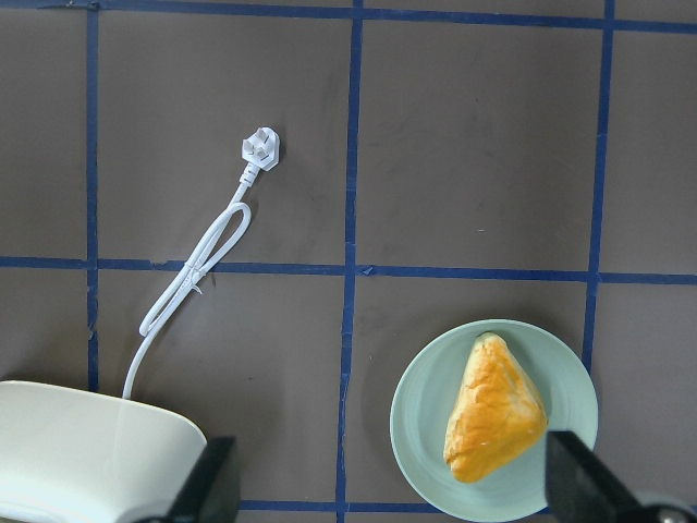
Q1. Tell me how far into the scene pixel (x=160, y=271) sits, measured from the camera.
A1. 48.4 cm.

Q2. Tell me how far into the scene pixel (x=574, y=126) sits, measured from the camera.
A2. 48.0 cm.

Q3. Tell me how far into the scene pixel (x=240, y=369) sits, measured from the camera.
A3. 49.3 cm.

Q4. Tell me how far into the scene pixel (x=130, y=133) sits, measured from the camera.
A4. 47.2 cm.

